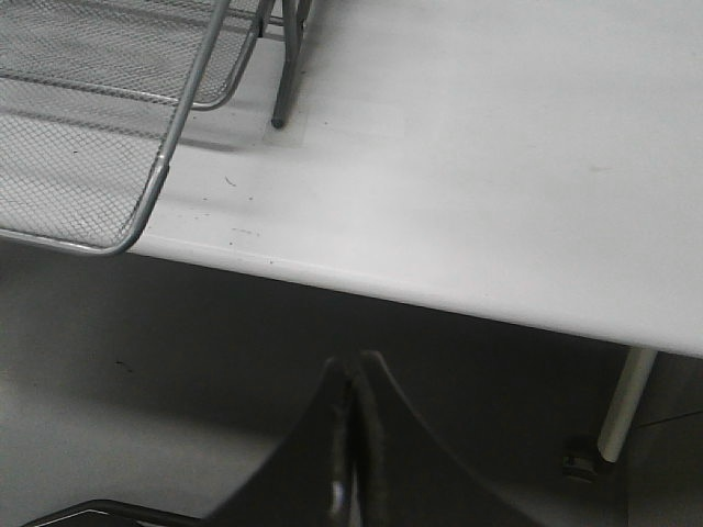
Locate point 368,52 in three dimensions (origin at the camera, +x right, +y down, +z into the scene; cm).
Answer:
(1.7, -16.5, 45.0)

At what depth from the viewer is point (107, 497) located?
1.01 m

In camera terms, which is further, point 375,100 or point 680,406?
point 680,406

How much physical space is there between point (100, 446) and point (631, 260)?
1021mm

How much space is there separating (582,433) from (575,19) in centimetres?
80.4

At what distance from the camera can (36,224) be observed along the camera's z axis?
382mm

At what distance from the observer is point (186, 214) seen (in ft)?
1.27

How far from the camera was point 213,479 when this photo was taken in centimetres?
102.3

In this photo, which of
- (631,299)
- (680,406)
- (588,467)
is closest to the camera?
(631,299)

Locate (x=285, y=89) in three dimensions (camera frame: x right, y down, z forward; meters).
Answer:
(-0.049, -0.125, 0.421)

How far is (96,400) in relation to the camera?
1.09 metres

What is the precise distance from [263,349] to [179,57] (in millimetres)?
768

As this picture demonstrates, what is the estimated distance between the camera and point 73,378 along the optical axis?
110.6 centimetres

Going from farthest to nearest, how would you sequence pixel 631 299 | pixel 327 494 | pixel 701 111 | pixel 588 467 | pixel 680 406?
pixel 588 467
pixel 680 406
pixel 701 111
pixel 631 299
pixel 327 494

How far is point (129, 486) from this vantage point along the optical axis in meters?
1.02

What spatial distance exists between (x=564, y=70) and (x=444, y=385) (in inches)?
29.37

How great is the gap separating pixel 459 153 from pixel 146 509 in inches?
35.76

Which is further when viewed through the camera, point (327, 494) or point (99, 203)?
point (99, 203)

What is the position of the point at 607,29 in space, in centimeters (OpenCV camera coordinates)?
(22.1, -18.8, 46.3)

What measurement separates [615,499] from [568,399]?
181 millimetres

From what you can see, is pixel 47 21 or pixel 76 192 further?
pixel 47 21

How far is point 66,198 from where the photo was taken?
0.39m

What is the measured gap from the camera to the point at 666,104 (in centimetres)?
43.1
